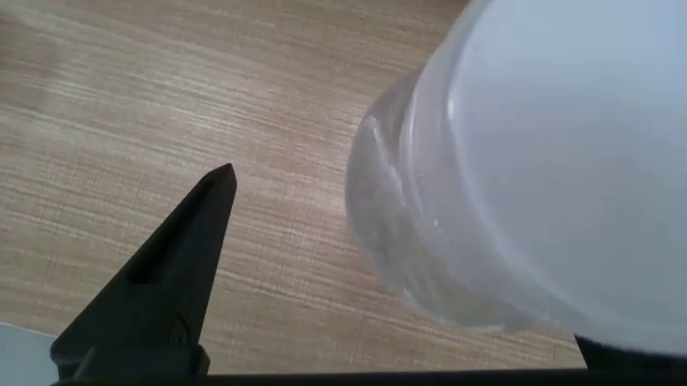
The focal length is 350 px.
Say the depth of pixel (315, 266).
Roughly 7.8 in.
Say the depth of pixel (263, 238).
Roughly 7.9 in.
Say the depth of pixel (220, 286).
Roughly 7.8 in.
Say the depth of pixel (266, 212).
Roughly 8.0 in.
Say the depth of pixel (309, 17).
Roughly 8.7 in.
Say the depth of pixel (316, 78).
Roughly 8.5 in.
